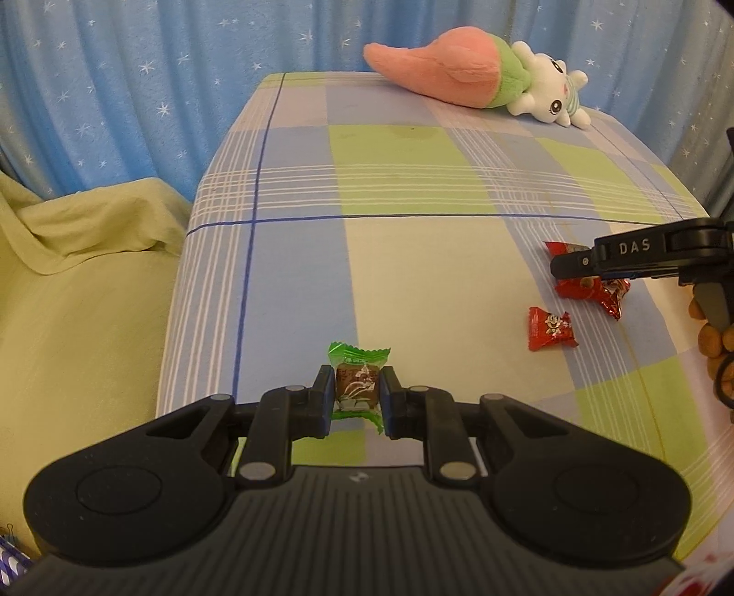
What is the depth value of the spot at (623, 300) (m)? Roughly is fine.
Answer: That's 0.24m.
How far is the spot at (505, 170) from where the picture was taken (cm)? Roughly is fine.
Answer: I'd say 35cm.
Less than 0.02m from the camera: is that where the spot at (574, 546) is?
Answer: no
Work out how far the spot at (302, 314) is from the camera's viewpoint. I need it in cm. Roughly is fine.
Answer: 23cm or so.
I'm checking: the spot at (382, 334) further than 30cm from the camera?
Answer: no
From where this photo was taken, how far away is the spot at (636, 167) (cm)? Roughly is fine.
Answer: Approximately 41cm.
